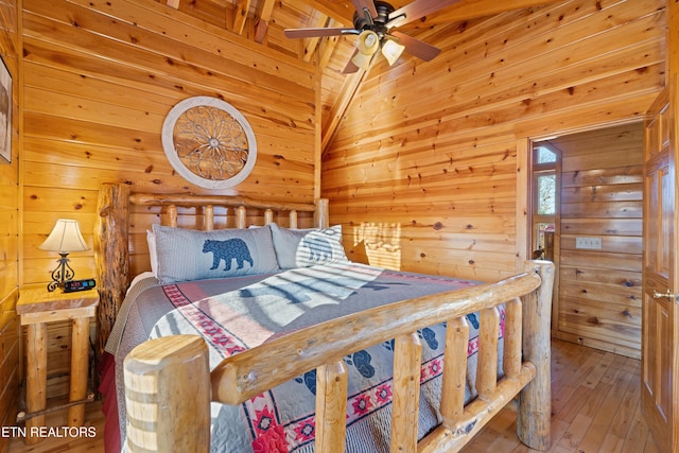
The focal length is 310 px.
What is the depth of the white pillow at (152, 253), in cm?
208.0
